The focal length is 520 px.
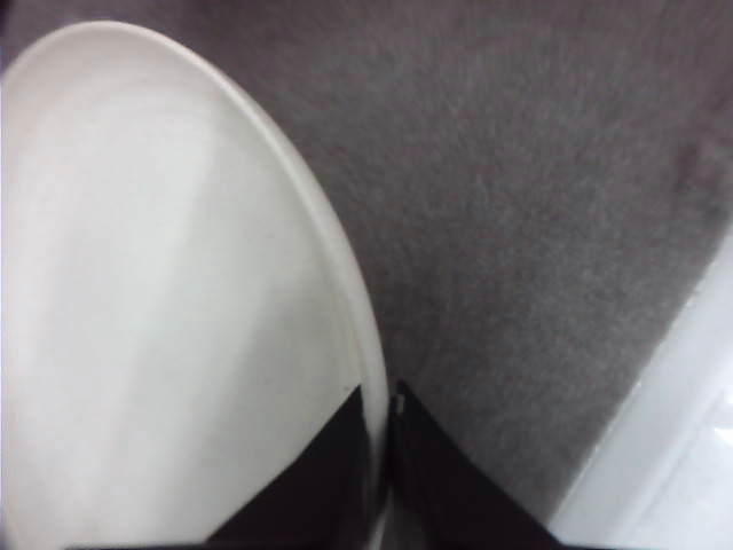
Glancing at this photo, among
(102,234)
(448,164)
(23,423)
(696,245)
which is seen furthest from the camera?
(23,423)

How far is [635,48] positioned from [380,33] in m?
0.078

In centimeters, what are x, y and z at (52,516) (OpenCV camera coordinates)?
(-12.9, 9.5, 20.3)

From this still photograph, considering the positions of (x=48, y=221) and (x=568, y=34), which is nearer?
(x=568, y=34)

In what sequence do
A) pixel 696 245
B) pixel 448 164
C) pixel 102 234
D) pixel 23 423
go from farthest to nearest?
1. pixel 23 423
2. pixel 102 234
3. pixel 448 164
4. pixel 696 245

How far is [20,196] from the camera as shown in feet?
0.652

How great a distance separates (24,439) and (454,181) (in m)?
0.197

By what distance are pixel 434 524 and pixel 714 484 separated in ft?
0.360

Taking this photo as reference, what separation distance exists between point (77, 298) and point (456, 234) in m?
0.142

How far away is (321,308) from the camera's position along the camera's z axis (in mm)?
135

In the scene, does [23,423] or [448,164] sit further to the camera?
[23,423]

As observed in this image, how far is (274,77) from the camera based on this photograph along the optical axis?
0.611 feet

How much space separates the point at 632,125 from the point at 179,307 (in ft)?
0.485

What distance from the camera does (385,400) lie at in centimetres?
11.2

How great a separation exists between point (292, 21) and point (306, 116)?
3.4 cm

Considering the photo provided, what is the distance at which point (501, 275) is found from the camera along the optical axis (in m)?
0.158

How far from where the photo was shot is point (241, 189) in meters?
0.148

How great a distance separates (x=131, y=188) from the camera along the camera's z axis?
0.175 m

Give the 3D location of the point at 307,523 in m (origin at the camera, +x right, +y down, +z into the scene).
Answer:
(-0.010, 0.034, 0.072)

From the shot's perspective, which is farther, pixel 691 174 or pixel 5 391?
pixel 5 391

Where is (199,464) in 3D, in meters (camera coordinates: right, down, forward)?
(-0.058, 0.061, 0.168)

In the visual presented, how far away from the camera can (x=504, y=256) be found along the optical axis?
0.158 metres

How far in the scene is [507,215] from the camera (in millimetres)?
158
